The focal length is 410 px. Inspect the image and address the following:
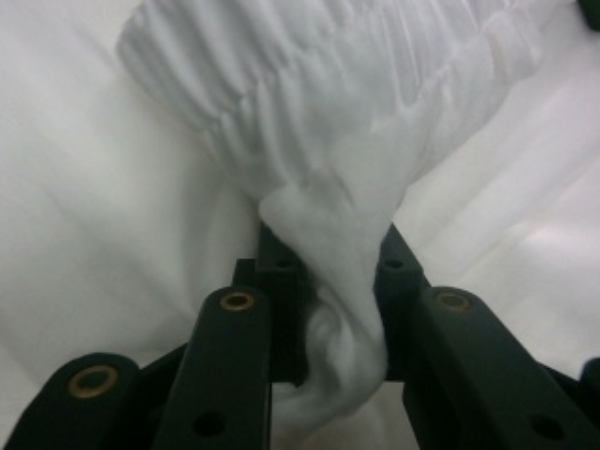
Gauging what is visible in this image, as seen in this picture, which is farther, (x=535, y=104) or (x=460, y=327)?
(x=535, y=104)

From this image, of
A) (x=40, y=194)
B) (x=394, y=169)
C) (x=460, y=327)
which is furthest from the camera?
(x=40, y=194)

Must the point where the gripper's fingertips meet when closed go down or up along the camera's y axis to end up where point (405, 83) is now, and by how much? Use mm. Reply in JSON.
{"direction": "up", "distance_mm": 41}

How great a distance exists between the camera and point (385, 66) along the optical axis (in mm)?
93

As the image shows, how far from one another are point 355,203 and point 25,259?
0.322ft

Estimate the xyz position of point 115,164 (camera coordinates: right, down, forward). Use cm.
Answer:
(-5.7, -1.9, 12.3)

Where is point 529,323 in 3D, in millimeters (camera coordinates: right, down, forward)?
(72, 31, 131)

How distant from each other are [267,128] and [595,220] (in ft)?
0.397

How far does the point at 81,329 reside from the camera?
0.108 metres

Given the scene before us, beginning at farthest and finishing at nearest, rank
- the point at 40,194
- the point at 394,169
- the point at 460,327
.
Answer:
the point at 40,194 → the point at 394,169 → the point at 460,327

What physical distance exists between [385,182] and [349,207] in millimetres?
12

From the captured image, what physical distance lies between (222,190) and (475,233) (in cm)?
8.5

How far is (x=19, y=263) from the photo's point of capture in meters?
0.115

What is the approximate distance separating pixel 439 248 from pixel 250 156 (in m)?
0.071

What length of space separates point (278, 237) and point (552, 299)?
0.098 meters

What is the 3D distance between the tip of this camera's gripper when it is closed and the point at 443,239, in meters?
0.045

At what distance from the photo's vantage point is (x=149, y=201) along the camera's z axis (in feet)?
0.390

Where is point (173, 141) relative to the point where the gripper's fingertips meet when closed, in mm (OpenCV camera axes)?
(-45, -34, 14)

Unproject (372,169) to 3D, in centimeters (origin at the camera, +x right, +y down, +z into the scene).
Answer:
(1.6, -1.2, 8.9)

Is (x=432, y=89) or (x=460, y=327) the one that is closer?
(x=460, y=327)

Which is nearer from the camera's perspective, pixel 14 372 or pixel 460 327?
pixel 460 327

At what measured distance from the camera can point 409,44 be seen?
96mm

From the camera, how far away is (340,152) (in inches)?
3.53

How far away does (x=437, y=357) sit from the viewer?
6.6cm

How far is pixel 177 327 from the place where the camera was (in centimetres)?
11.0

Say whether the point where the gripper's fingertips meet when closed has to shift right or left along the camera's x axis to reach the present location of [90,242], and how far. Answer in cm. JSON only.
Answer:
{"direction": "left", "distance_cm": 6.4}

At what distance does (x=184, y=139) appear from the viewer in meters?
0.128
